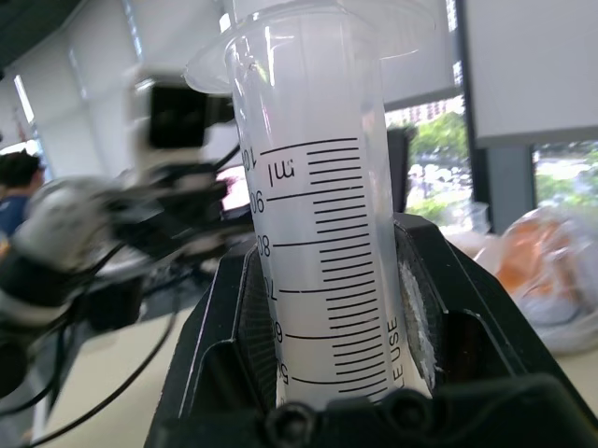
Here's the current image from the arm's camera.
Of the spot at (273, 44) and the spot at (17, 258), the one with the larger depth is the spot at (17, 258).
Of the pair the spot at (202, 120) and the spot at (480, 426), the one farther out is the spot at (202, 120).
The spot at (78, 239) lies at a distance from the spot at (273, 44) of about 9.9 in.
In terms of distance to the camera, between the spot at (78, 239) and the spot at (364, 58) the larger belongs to the spot at (78, 239).
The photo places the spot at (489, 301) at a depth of 2.4 in.
